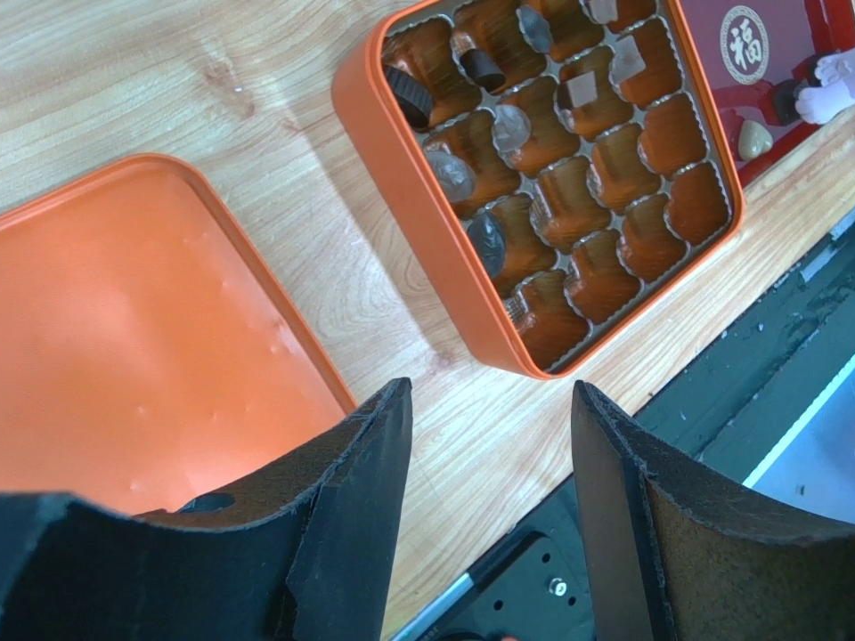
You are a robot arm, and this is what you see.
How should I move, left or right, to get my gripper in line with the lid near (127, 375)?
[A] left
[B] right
[A] left
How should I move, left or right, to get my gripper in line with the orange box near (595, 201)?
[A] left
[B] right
[B] right
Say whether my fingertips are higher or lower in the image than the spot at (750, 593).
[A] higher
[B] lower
[A] higher
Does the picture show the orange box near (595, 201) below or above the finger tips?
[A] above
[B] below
[A] above
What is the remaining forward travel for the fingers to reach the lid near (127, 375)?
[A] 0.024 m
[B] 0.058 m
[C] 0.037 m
[B] 0.058 m
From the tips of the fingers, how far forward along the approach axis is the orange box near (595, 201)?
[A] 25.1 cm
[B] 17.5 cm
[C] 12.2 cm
[B] 17.5 cm
